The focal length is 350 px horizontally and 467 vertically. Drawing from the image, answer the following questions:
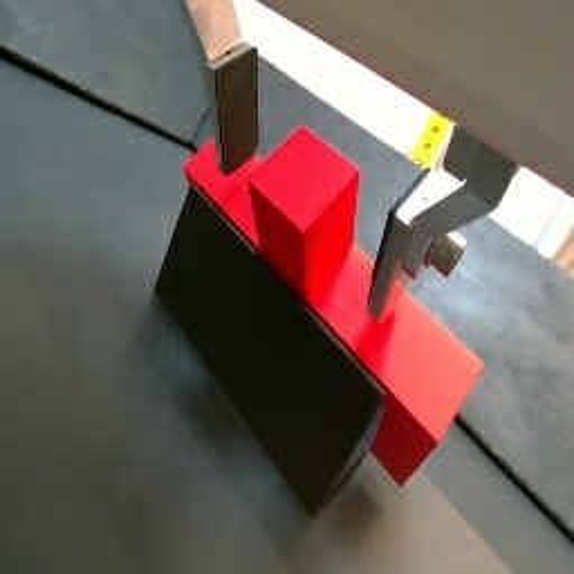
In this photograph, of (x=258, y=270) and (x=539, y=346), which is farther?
(x=539, y=346)

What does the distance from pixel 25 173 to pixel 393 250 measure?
21.0 centimetres

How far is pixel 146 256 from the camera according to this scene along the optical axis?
8.41 inches

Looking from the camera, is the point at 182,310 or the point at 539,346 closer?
the point at 182,310

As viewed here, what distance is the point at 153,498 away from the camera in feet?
0.351

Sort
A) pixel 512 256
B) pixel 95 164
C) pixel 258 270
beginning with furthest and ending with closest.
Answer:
pixel 512 256
pixel 95 164
pixel 258 270

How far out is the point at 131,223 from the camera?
0.234 metres

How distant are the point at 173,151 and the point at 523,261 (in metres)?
0.425

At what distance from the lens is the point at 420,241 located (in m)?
0.103

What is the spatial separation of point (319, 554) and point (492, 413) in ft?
0.849

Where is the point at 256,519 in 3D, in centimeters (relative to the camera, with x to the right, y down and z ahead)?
(-0.8, 6.1, 12.3)

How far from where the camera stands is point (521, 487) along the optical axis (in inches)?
11.55

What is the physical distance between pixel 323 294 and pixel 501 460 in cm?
25.5

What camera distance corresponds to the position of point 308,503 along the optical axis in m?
0.140

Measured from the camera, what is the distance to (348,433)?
0.131 metres

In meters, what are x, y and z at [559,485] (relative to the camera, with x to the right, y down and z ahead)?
(0.230, 0.121, 0.286)

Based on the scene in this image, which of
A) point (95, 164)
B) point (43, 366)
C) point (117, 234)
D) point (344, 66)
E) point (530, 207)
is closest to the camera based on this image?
point (43, 366)

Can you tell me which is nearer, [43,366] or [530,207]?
[43,366]

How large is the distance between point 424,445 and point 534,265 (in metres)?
0.347

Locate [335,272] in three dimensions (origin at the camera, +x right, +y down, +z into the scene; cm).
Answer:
(2.3, -0.5, 15.0)

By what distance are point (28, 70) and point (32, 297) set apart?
30.0cm

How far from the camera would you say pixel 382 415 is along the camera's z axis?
0.144 metres

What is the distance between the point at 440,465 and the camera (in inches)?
9.42
